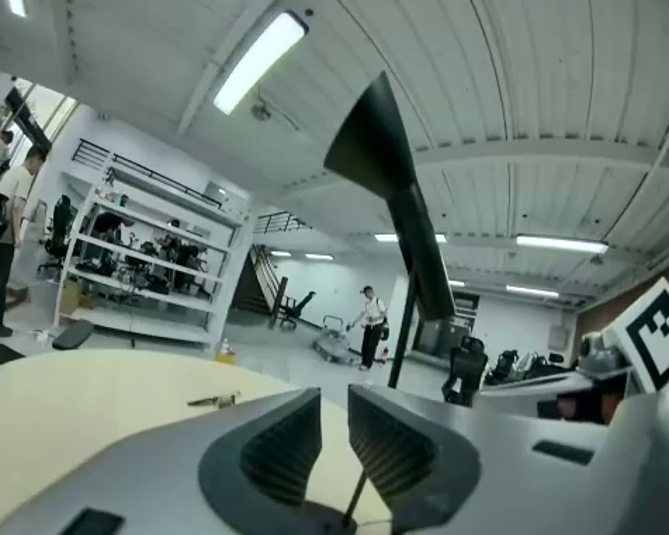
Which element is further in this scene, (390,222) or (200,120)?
(390,222)

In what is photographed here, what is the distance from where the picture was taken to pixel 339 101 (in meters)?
1.80

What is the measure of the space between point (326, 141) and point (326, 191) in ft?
4.06

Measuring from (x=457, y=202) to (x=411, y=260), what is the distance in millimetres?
3217

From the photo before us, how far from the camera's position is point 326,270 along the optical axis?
19.818ft

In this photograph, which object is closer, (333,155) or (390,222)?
(333,155)

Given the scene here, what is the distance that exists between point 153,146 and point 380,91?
899.0cm

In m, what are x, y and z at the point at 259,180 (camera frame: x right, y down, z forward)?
(-1.308, -1.540, 3.519)

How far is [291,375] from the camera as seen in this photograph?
2.80 m

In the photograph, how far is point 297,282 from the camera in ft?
20.56

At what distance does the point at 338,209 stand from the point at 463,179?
239.6cm

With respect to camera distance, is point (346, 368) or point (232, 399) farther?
point (346, 368)

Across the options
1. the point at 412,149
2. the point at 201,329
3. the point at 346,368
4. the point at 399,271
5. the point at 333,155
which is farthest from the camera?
the point at 399,271

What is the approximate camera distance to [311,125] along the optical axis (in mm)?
2199

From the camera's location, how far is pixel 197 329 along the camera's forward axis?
281.6cm

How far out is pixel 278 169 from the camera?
10.683 feet

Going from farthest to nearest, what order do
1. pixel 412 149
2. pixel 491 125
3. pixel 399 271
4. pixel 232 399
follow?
pixel 399 271 → pixel 412 149 → pixel 491 125 → pixel 232 399

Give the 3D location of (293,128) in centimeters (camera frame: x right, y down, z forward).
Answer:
(-42.5, -145.0, 200.4)

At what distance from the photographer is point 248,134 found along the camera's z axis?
98.74 inches

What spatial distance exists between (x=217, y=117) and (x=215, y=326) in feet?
9.58

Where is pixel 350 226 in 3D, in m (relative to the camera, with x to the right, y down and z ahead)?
(0.370, -0.941, 4.873)

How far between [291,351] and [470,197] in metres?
3.95

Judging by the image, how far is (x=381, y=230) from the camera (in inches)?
182.01
